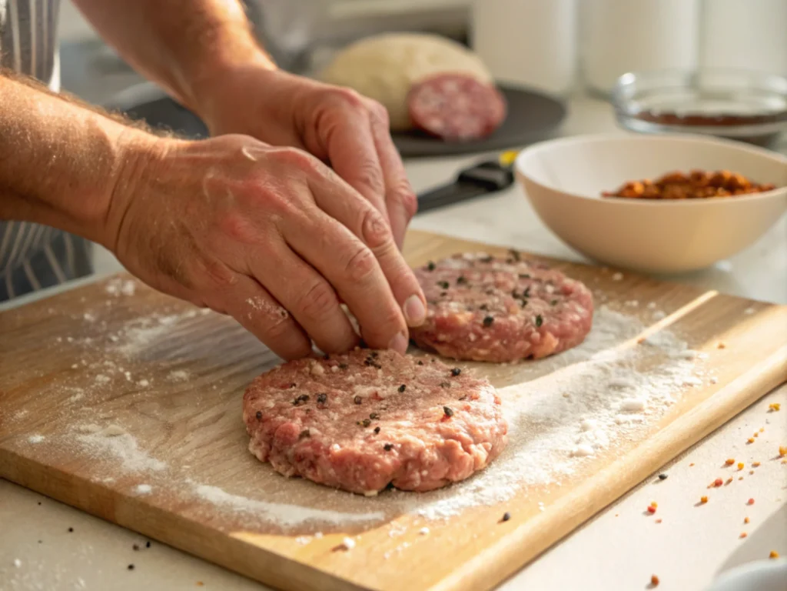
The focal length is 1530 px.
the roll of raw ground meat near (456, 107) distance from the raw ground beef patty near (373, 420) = 41.6 cm.
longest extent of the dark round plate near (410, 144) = 29.0 cm.
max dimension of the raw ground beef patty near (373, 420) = 10.7 cm.
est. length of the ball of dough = 10.9 cm.
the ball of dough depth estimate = 103.2 cm.
